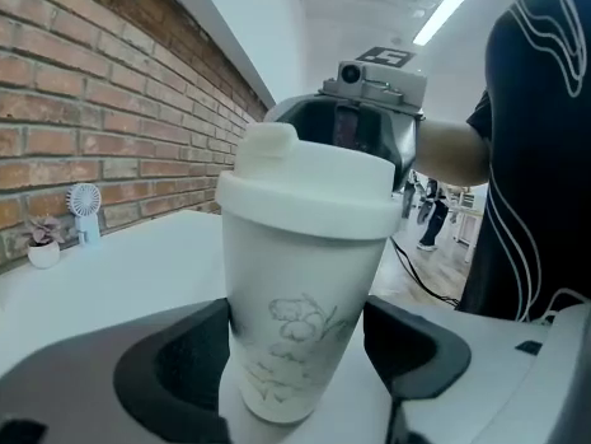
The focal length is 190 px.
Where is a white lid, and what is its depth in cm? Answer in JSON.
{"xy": [286, 182], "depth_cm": 5.3}
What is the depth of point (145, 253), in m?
0.325
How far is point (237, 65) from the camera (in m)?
0.774
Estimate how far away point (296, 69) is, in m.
1.914
